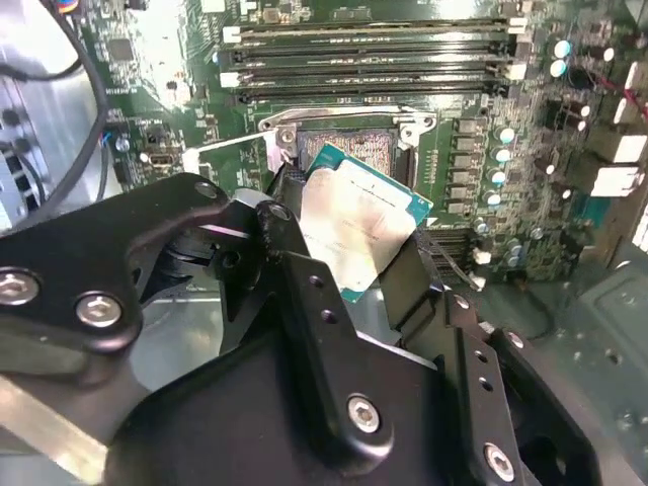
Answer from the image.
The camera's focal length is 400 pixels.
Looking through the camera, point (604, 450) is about 0.087 m away.
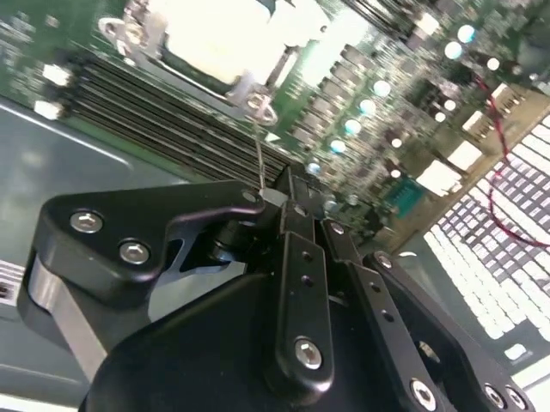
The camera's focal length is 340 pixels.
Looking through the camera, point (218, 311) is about 0.074 m away.
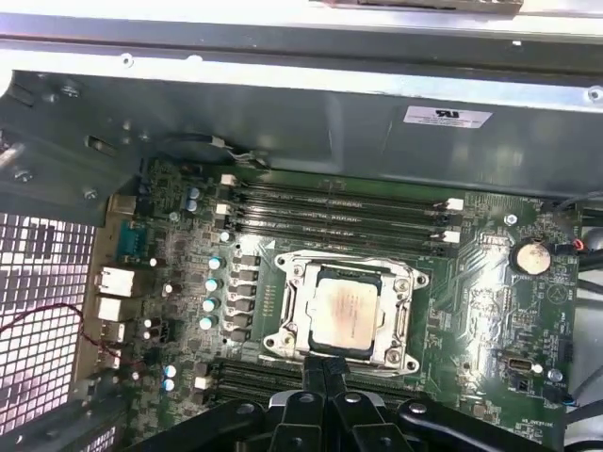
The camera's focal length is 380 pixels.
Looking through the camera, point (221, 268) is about 0.265 m away.
